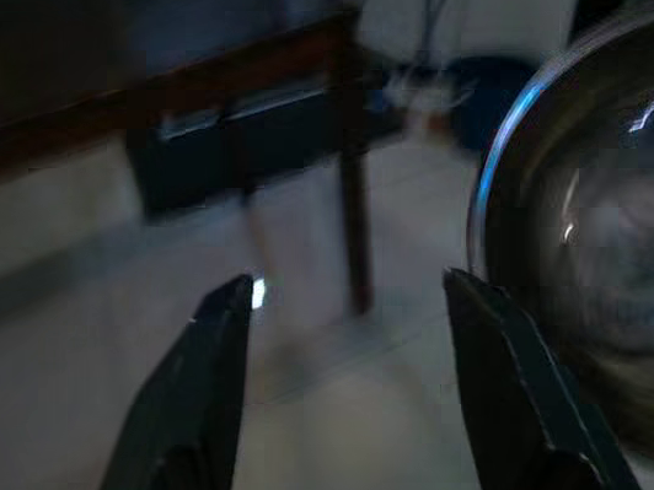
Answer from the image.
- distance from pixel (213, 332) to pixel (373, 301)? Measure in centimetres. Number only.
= 100
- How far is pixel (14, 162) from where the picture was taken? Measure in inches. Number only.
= 22
